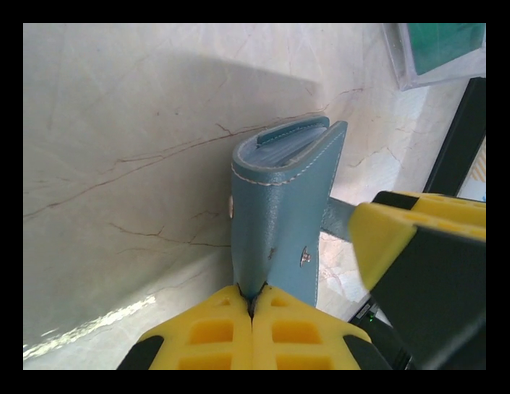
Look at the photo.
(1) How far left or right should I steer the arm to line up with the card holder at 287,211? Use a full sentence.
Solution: The side-to-side move that centers the gripper on the card holder at 287,211 is 0.010m right.
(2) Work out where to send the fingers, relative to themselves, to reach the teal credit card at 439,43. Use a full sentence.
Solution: I can touch the teal credit card at 439,43 with my fingertips by moving 0.105m right, 0.081m up and 0.111m forward.
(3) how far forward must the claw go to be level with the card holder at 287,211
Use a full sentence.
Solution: Depth-wise, along the approach, the card holder at 287,211 lies in front of the fingers by 0.007m.
